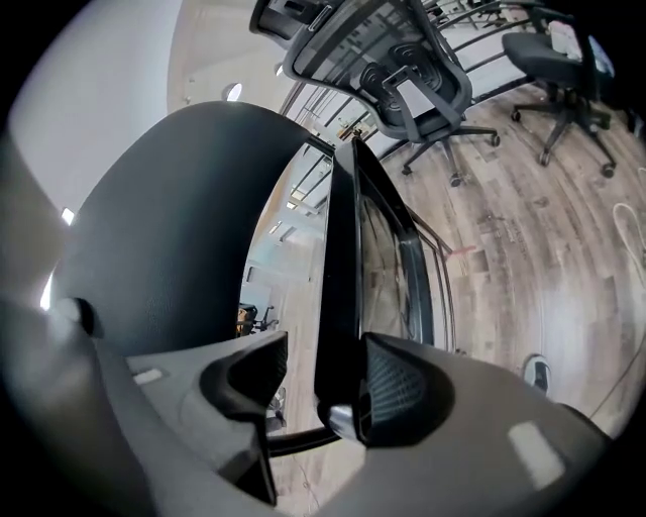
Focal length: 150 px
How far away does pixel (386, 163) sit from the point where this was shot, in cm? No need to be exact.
119
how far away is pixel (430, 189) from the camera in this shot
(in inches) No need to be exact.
31
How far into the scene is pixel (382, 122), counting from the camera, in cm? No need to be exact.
56
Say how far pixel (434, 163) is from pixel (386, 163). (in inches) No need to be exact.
19
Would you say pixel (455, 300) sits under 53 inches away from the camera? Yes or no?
Yes.
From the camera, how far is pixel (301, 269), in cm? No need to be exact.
193
